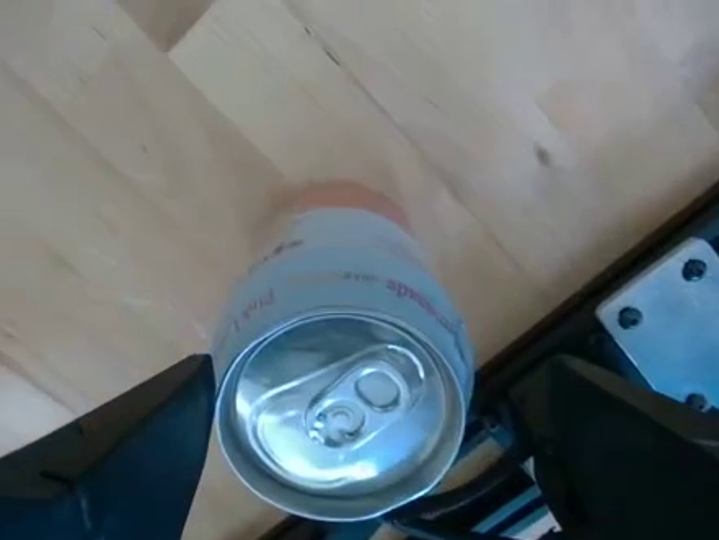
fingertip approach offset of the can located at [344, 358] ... 1 centimeter
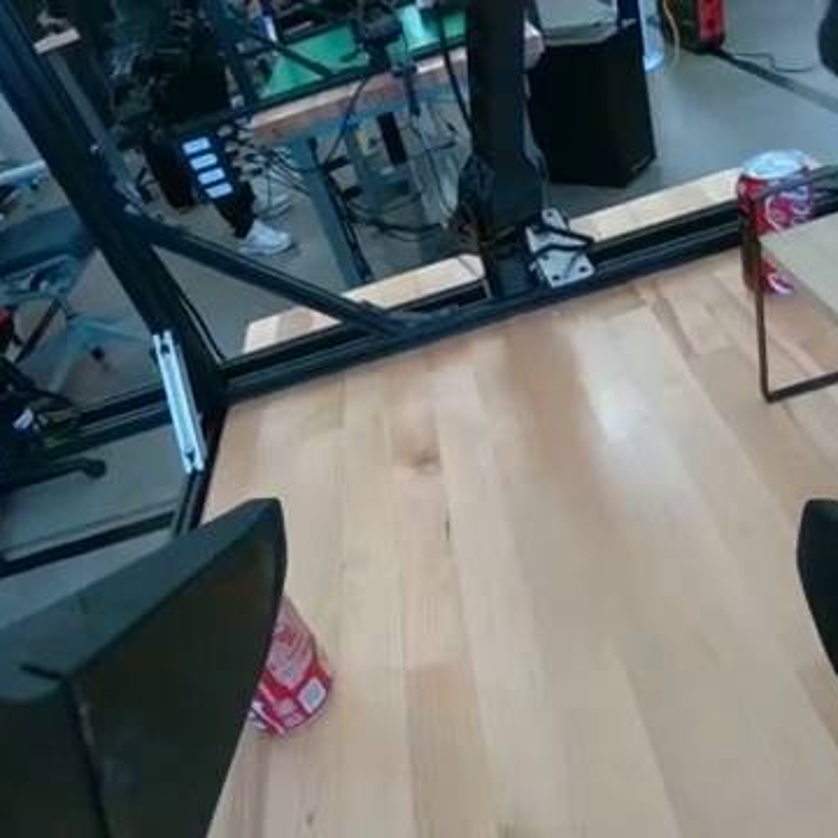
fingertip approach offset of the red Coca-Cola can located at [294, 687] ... 29 centimeters
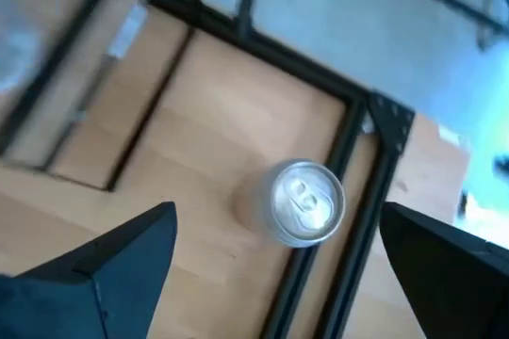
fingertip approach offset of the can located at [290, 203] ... 10 centimeters
